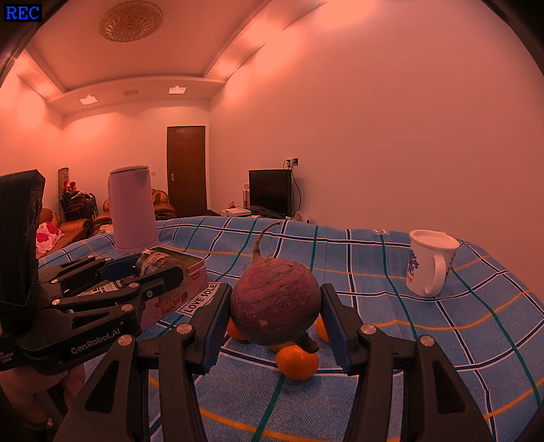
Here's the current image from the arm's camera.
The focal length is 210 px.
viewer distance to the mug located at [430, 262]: 256mm
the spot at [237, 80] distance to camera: 2688mm
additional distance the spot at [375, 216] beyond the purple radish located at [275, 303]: 1224mm
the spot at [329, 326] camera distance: 88mm
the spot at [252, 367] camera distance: 179mm
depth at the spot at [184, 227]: 550mm
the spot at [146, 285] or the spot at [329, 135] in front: the spot at [146, 285]
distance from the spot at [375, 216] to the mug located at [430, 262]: 1161mm
